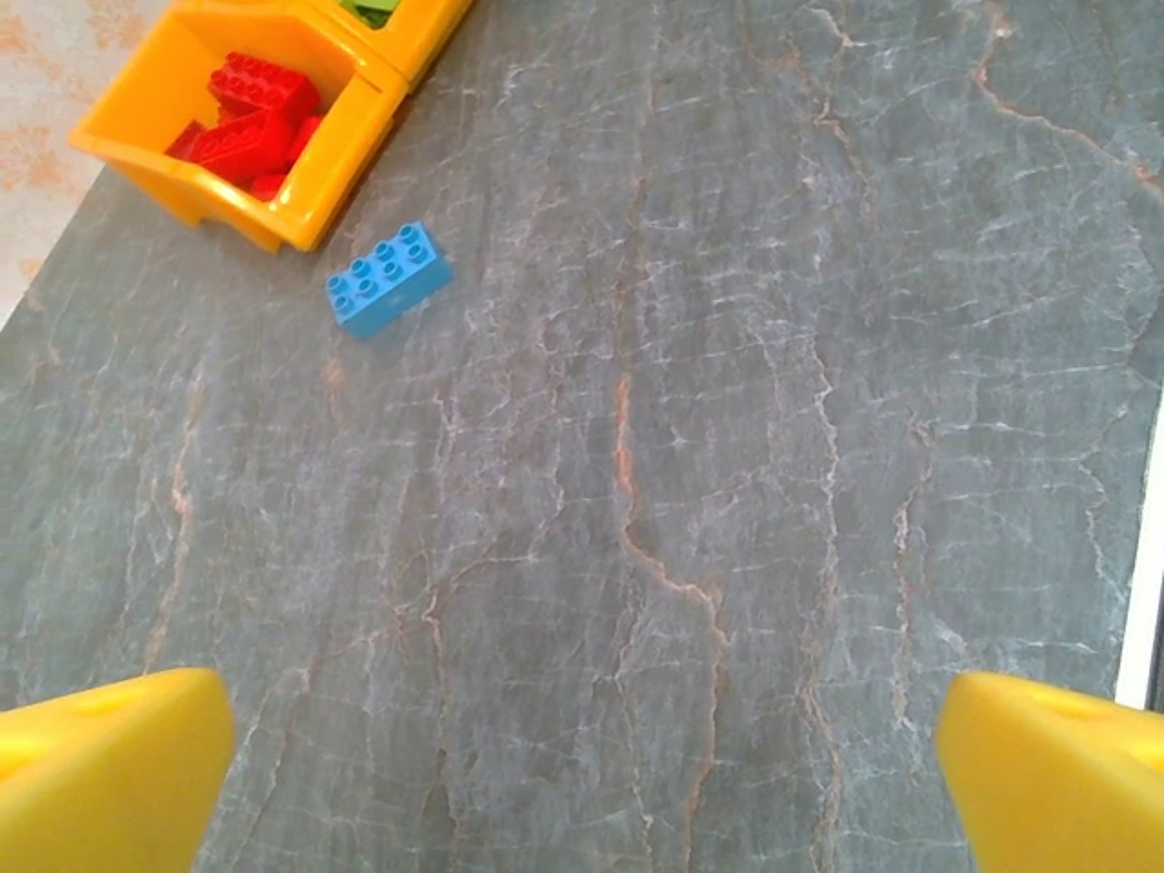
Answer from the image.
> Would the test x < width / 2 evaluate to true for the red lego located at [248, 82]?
yes
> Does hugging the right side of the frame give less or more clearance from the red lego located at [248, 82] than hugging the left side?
more
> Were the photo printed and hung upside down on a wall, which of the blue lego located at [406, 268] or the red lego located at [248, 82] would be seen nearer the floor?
the red lego
